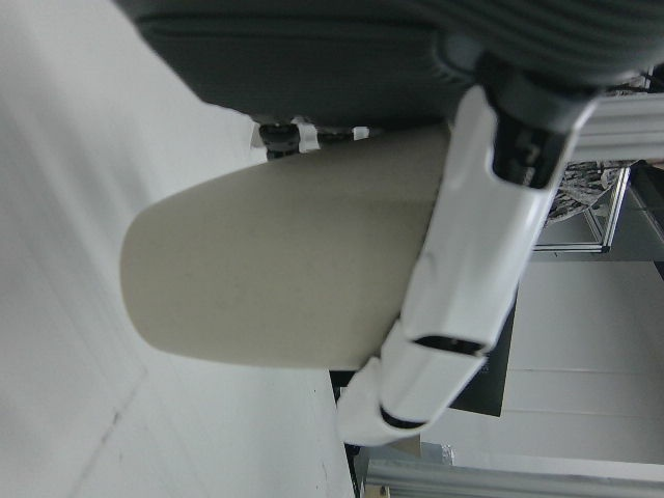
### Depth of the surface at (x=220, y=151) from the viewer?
44.1 cm

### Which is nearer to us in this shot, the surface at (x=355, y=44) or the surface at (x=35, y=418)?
the surface at (x=355, y=44)

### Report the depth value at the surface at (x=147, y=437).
32.7 cm

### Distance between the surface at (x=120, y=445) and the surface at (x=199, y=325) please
22.2 cm

